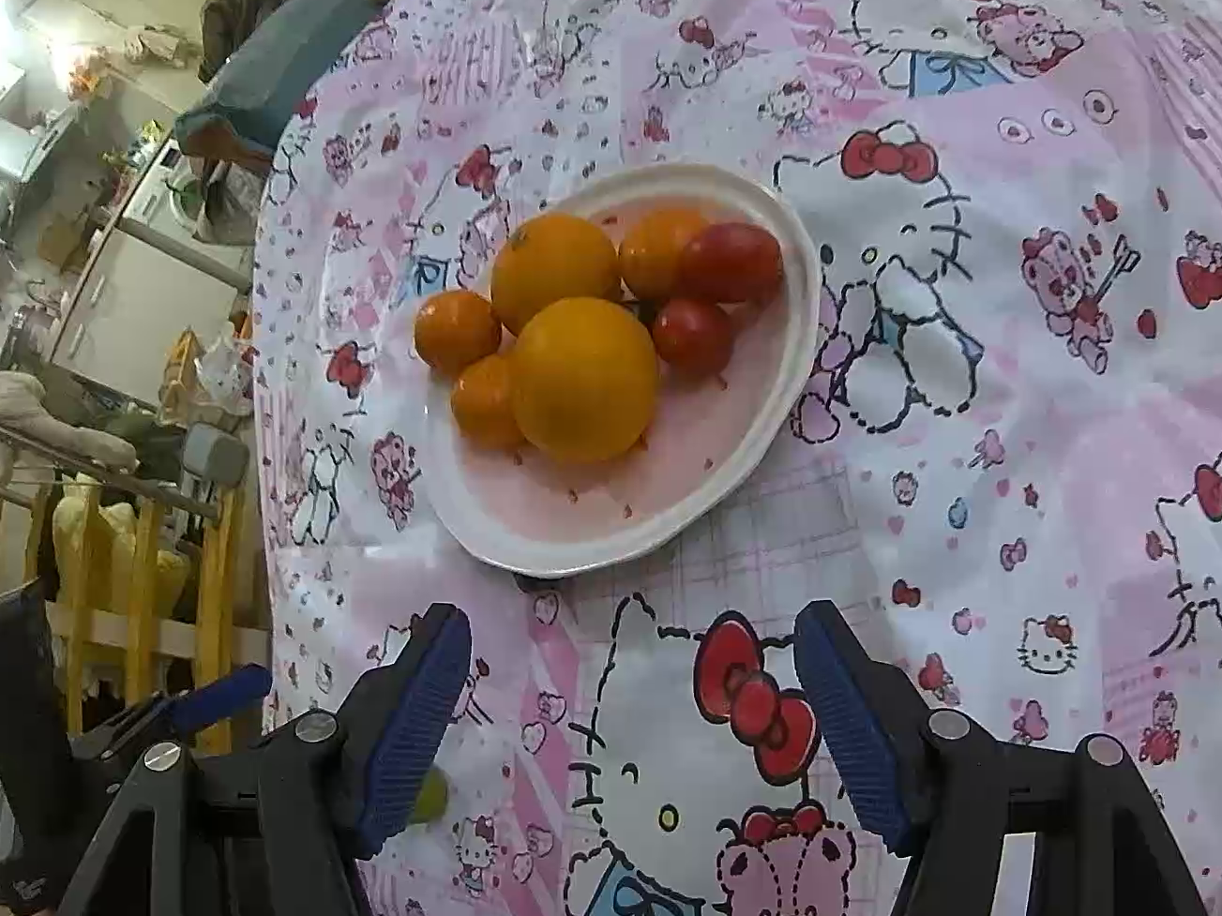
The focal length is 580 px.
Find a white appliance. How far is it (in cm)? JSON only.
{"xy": [183, 244], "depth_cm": 184.5}
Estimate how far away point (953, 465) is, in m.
0.153
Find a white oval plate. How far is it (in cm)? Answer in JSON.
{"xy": [526, 514], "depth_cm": 24.0}
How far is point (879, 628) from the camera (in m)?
0.155
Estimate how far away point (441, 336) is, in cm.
25.3
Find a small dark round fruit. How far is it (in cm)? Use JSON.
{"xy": [693, 332], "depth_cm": 20.7}
